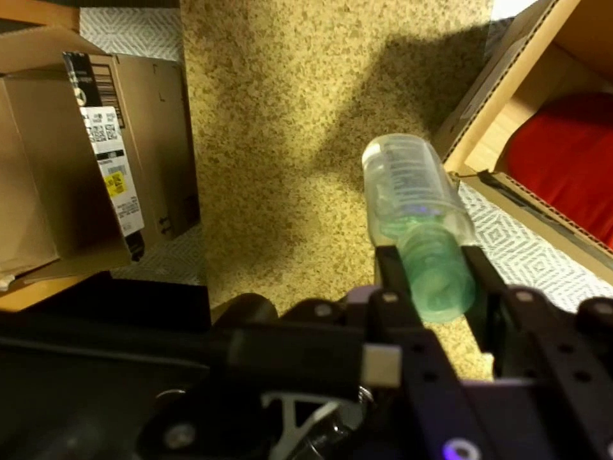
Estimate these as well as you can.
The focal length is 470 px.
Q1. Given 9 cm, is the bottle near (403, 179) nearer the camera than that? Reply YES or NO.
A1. NO

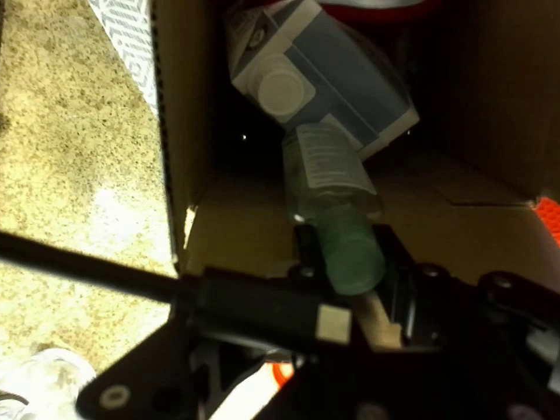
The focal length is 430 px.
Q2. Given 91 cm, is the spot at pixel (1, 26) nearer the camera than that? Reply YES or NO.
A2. YES

